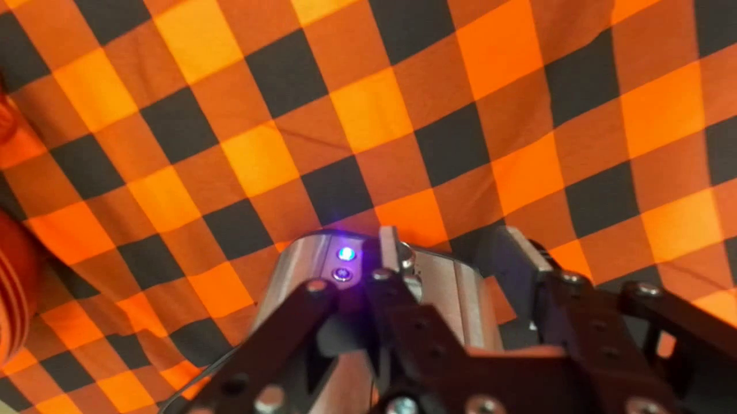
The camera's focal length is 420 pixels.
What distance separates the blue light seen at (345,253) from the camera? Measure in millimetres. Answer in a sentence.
That's 272 mm.
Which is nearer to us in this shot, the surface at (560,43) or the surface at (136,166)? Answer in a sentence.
I'd say the surface at (560,43).
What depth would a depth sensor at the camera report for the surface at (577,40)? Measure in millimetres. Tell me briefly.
Around 240 mm.
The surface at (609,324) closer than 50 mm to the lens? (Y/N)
N.
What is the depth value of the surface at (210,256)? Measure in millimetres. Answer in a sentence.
The depth is 330 mm.
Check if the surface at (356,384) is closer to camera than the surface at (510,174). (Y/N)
Y.
